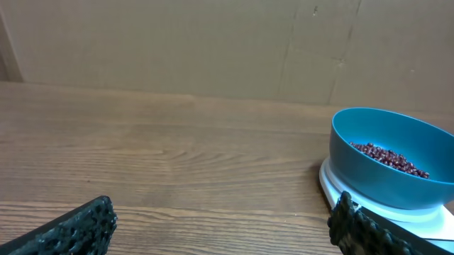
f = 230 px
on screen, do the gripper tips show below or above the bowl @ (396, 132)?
below
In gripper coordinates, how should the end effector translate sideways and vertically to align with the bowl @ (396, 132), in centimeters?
right by 26.7 centimetres, down by 9.3 centimetres
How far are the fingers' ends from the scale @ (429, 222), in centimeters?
31.6 centimetres
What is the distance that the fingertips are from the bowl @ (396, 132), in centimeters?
37.9 centimetres
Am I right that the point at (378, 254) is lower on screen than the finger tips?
yes
